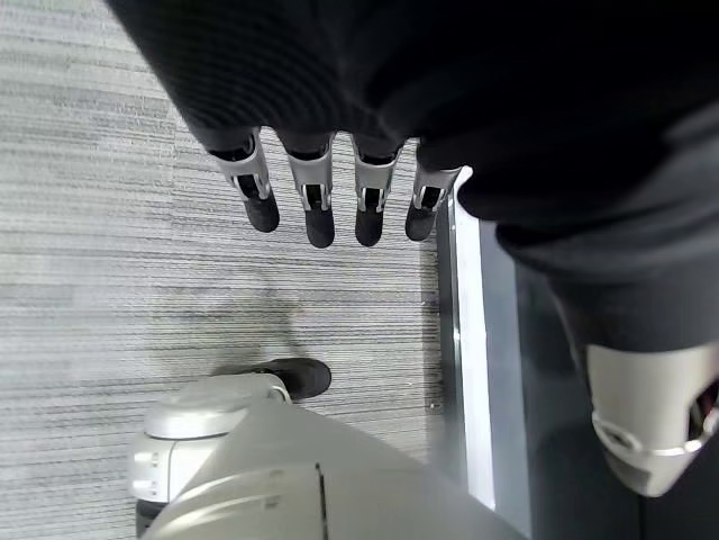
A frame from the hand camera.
Input: What depth does the camera see the spot at x=28, y=419 at? A rough figure will do. Write numbers in words.
Output: Four hundred fifty-eight millimetres
Input: Estimate how far from the lens the spot at x=114, y=366 is. A rough figure will do. Write numbers in words.
Output: Four hundred eighty-eight millimetres
Input: How much distance separates the camera from the spot at x=416, y=369? A rough figure will do. Write numbers in words.
Output: Five hundred eighty-three millimetres
Input: Does the camera see the spot at x=361, y=352 from a shorter distance than the spot at x=569, y=358?
Output: No
Input: Depth to the spot at x=48, y=315, please. A rough figure will do. Write numbers in words.
Output: Four hundred seventy-two millimetres
Input: What's the camera depth reading for the spot at x=118, y=144? A rough figure will do. Write numbers in words.
Output: Five hundred seven millimetres
